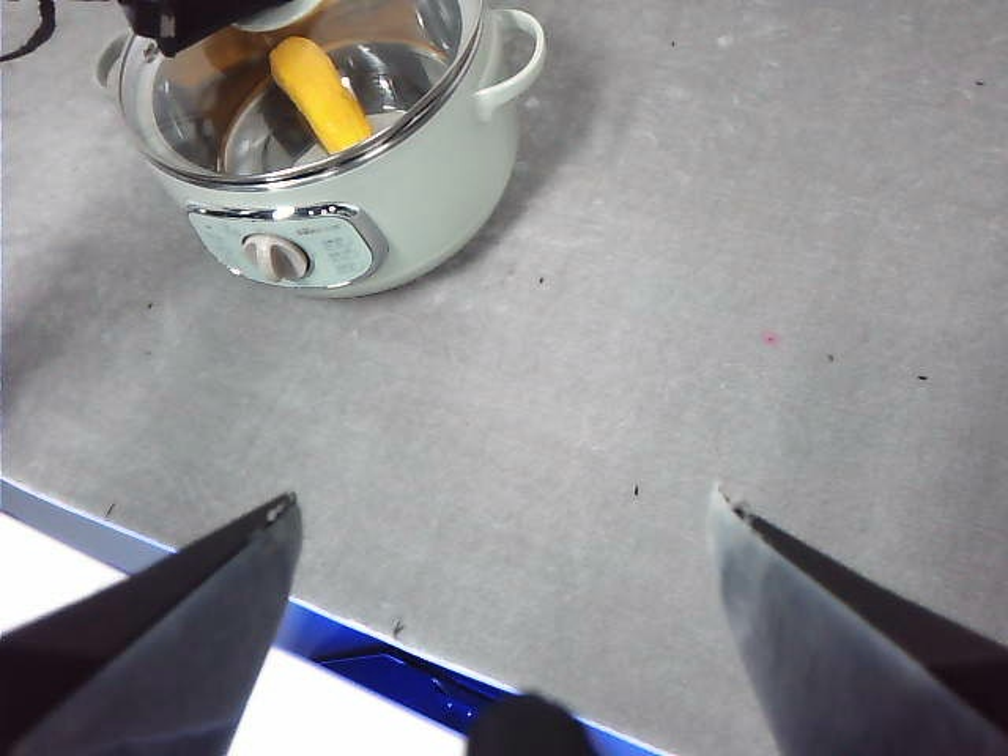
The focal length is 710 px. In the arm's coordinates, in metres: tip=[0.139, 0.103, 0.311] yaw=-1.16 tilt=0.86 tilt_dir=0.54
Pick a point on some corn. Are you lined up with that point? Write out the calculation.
Corn: at (318, 93)
Spot straight below the gripper: (592, 686)
Error right in the picture ≈ -0.165 m
Error up in the picture ≈ 0.359 m
Picture right, in the arm's axes = (cos(yaw), sin(yaw)) = (cos(-1.16), sin(-1.16)) = (0.399, -0.917)
Picture up, in the arm's axes = (-sin(yaw), cos(yaw)) = (0.917, 0.399)
Move = error right · picture right + error up · picture up = -0.165 · (0.399, -0.917) + 0.359 · (0.917, 0.399) = (0.263, 0.295) m
Goal = tip + move = (0.139, 0.103) + (0.263, 0.295) = (0.402, 0.398) m
Length of the move = √(0.263² + 0.295²) = 0.395 m
Lined up (within 0.02 m)? 0.395 ≥ 0.02, so no
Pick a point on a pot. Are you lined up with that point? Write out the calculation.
Pot: at (424, 172)
Spot straight below the gripper: (592, 686)
Error right in the picture ≈ -0.085 m
Error up in the picture ≈ 0.273 m
Picture right, in the arm's axes = (cos(yaw), sin(yaw)) = (cos(-1.16), sin(-1.16)) = (0.399, -0.917)
Picture up, in the arm's axes = (-sin(yaw), cos(yaw)) = (0.917, 0.399)
Move = error right · picture right + error up · picture up = -0.085 · (0.399, -0.917) + 0.273 · (0.917, 0.399) = (0.216, 0.187) m
Goal = tip + move = (0.139, 0.103) + (0.216, 0.187) = (0.355, 0.290) m
Length of the move = √(0.216² + 0.187²) = 0.286 m
Lined up (within 0.02 m)? 0.286 ≥ 0.02, so no
